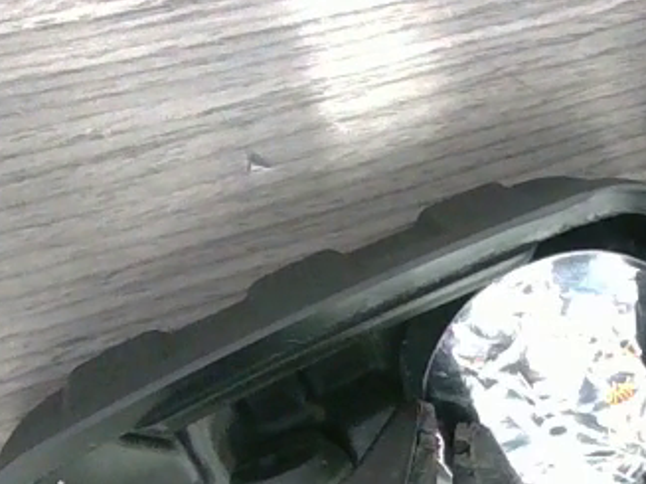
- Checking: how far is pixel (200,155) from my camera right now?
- It's 15.0 centimetres away.
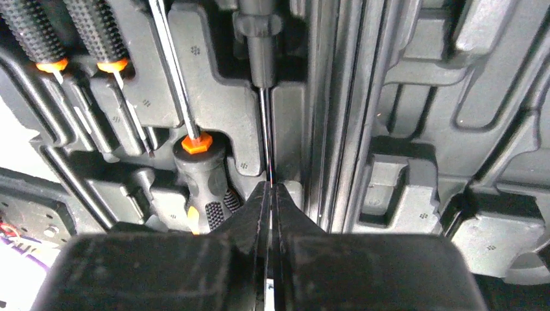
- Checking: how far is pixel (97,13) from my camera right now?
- It's 8.8 centimetres away.
